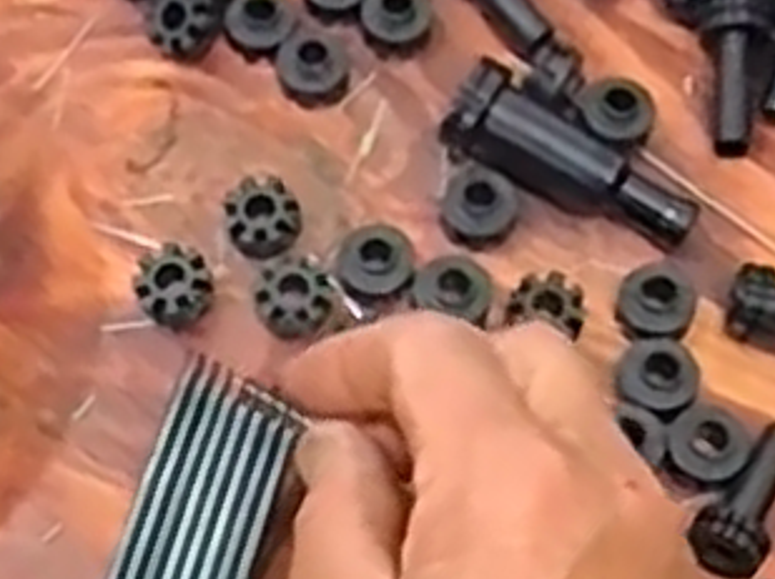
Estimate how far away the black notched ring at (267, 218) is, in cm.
38.8
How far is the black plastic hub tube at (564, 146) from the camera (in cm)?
38.5
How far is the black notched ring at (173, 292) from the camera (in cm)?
38.3
